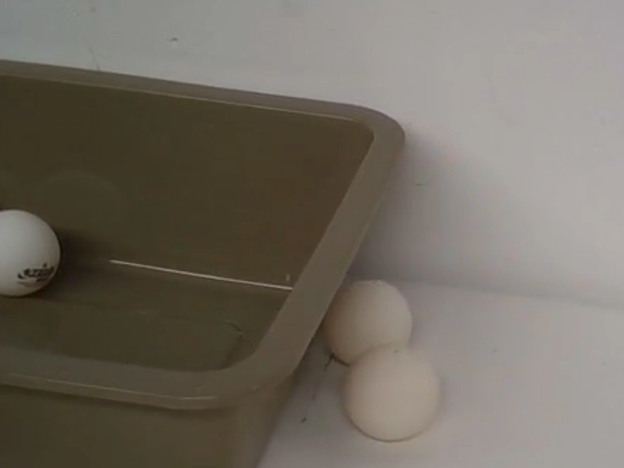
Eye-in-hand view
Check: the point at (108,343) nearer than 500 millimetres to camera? No
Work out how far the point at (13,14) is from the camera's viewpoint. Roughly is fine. Roughly 649 millimetres
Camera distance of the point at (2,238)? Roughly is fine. Roughly 614 millimetres
